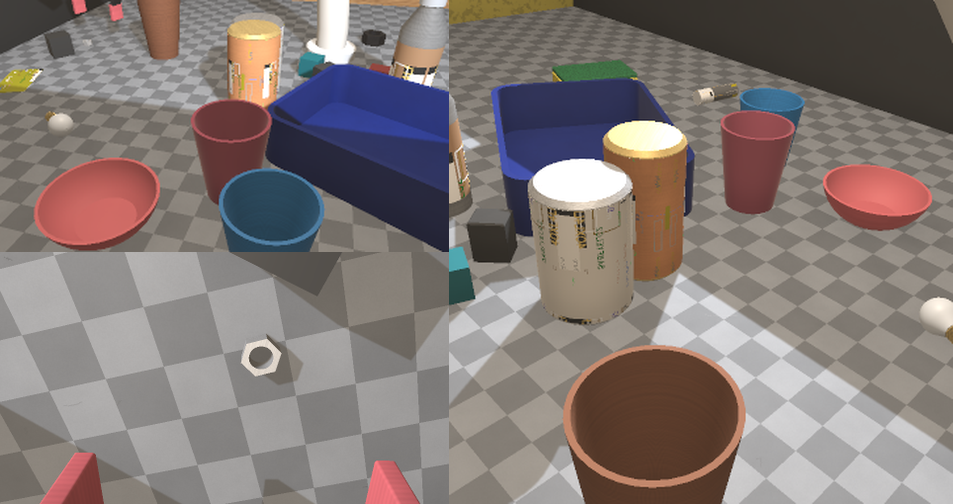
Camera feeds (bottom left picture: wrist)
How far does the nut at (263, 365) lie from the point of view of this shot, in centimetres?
roughly 16.1cm
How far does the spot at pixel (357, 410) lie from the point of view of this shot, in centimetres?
roughly 17.3cm
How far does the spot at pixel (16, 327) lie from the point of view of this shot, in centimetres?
roughly 16.5cm
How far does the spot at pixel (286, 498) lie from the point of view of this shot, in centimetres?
roughly 19.8cm
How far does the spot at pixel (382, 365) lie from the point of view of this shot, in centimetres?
roughly 16.2cm
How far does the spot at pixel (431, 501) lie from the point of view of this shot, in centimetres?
roughly 19.4cm
